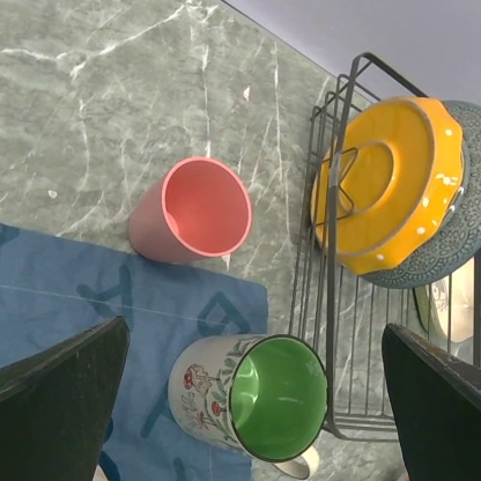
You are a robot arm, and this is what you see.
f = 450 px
### How far should the grey patterned plate at pixel <470, 228> move left/right, up/down and forward/back, in the camera's frame, to reach where the pink cup at pixel <194, 215> is? Give it in mm.
left: 257 millimeters, then up: 11 millimeters, then back: 7 millimeters

### With the green-lined floral mug as the reference, is the grey patterned plate at pixel <470, 228> to its left or right in the image?
right

### vertically in the picture, does the pink cup go down or up to reach the green-lined floral mug?
down

### With the gripper camera view in mind, would the green-lined floral mug be wider than 200 millimeters? (yes/no)
no

